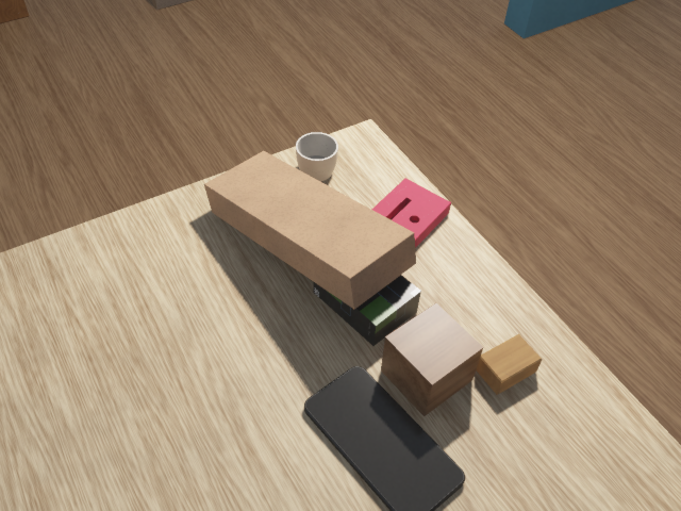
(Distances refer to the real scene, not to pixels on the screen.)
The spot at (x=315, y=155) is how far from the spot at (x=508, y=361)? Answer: 35 cm.
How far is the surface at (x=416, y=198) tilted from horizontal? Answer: 1 deg.
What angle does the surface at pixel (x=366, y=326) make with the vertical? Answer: 1 deg.
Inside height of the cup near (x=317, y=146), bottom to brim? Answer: 3 cm.
